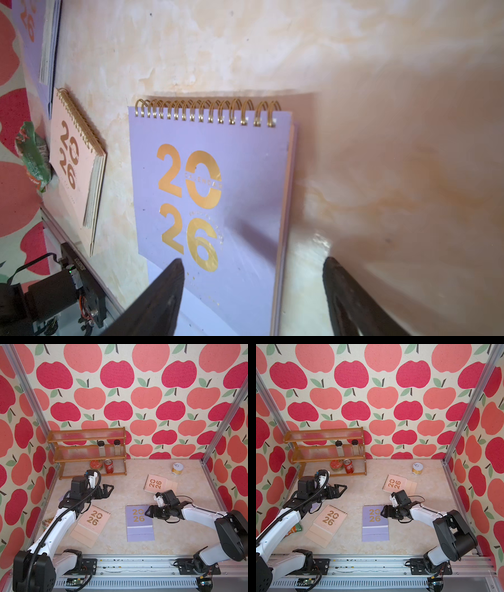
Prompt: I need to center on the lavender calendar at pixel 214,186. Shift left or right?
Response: left

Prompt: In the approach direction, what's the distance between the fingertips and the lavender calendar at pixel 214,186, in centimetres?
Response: 3.8 centimeters

